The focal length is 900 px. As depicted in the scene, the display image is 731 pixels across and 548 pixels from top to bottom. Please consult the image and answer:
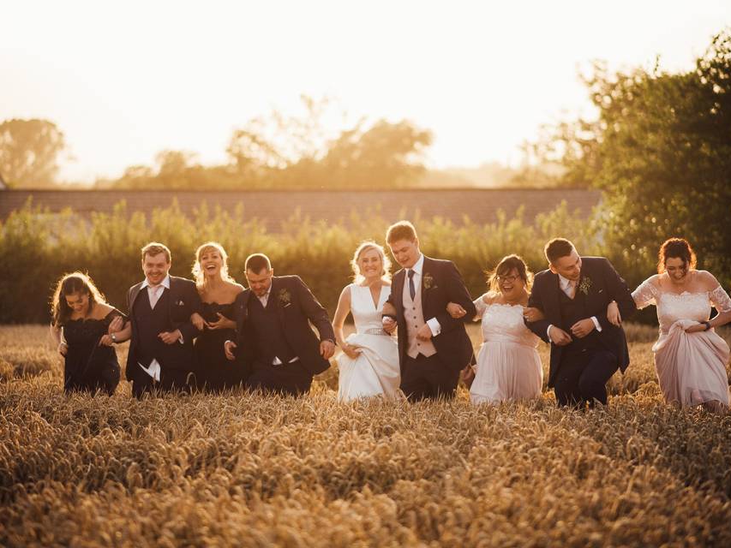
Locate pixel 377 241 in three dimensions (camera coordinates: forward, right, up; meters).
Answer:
(27.29, 0.36, 1.00)

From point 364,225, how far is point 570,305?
18683 millimetres

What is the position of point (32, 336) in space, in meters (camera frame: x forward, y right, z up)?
(19.61, -7.19, -1.36)

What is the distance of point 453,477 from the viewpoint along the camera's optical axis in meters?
5.74

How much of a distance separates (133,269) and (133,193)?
63.9ft

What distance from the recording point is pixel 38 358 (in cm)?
1487

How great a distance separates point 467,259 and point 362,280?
1520 centimetres

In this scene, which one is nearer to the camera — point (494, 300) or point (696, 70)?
point (494, 300)

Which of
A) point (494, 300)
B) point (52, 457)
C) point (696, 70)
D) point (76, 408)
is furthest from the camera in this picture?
point (696, 70)

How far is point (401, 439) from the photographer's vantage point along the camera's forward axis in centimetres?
662

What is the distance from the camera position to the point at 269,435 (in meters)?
6.86

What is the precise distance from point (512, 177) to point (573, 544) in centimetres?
7333

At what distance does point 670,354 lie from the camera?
9.83m

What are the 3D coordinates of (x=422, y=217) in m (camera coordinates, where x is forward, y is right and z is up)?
(40.02, 2.55, 2.53)

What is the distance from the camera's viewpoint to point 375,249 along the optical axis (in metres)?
10.4

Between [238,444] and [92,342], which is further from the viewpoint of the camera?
[92,342]

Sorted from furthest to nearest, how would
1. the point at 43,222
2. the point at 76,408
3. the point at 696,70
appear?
the point at 43,222, the point at 696,70, the point at 76,408

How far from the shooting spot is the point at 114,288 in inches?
1007

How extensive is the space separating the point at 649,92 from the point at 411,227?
16702 millimetres

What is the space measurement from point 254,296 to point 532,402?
3.65m

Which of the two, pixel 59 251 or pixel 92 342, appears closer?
pixel 92 342

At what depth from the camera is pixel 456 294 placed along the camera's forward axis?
9772 millimetres

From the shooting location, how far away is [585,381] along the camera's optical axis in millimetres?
9052
